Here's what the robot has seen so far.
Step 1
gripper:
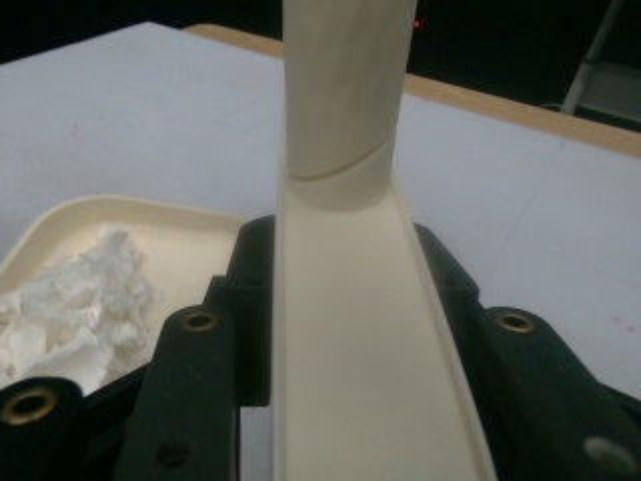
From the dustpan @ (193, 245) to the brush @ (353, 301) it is 172 millimeters.
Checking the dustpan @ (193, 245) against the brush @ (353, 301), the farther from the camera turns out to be the dustpan.
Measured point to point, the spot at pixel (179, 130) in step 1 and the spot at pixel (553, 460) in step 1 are 341 millimeters apart.
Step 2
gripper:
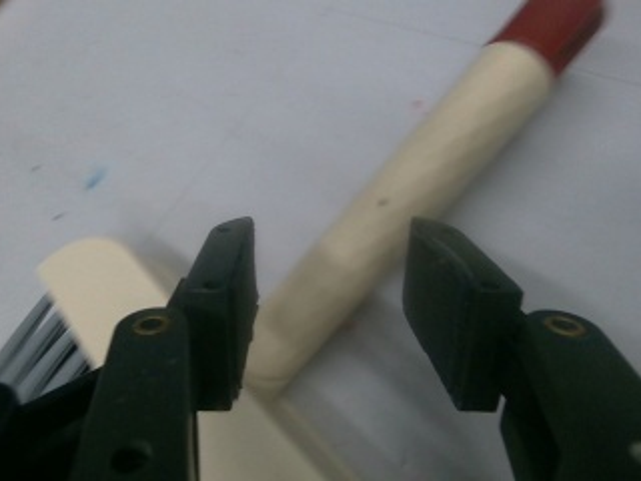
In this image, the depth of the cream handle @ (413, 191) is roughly 130 millimeters.
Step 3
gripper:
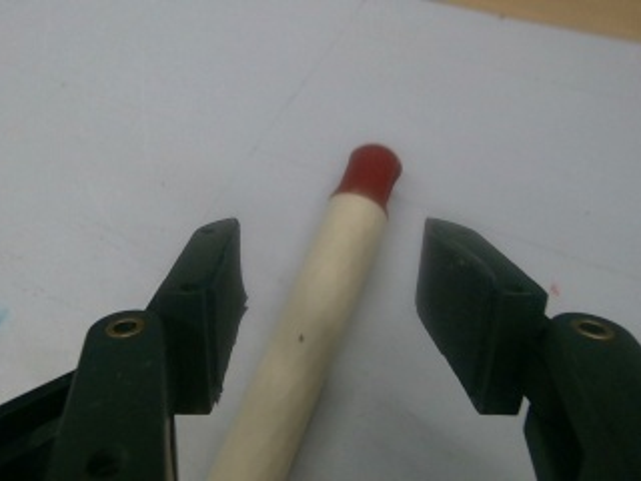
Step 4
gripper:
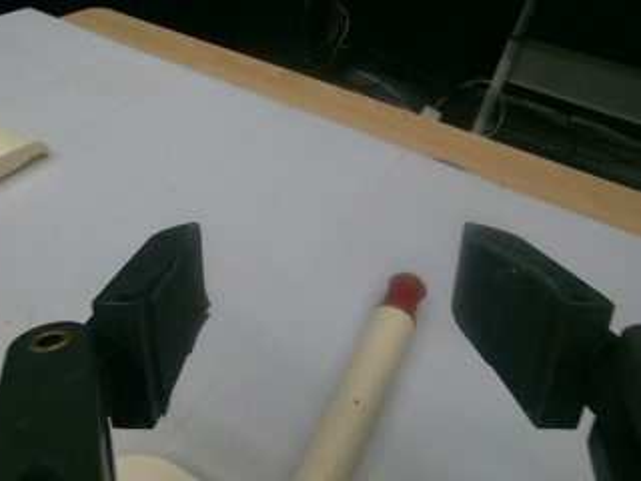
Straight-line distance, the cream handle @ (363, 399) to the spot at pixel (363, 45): 1878 millimeters.
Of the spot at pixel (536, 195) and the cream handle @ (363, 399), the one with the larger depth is the spot at pixel (536, 195).
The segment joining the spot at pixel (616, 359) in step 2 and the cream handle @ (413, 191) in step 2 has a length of 75 millimeters.
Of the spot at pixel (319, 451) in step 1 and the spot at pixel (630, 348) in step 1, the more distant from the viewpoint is the spot at pixel (630, 348) in step 1.
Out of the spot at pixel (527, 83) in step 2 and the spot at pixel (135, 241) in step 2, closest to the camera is the spot at pixel (527, 83) in step 2.
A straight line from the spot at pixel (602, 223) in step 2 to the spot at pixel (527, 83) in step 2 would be 45 millimeters long.
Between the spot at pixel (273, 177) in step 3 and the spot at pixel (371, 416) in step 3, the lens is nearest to the spot at pixel (371, 416) in step 3.
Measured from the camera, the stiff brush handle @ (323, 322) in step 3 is 137 millimeters away.
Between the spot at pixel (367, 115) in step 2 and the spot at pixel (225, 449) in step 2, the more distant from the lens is the spot at pixel (367, 115) in step 2.
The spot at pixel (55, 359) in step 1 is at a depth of 156 millimeters.
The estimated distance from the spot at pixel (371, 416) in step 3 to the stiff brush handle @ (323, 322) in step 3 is 34 millimeters.
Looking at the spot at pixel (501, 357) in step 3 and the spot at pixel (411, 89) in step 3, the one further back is the spot at pixel (411, 89) in step 3.
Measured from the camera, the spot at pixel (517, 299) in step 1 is 224 millimeters away.
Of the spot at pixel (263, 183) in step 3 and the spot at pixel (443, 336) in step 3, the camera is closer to the spot at pixel (443, 336) in step 3.
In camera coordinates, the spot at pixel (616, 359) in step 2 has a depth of 63 millimeters.
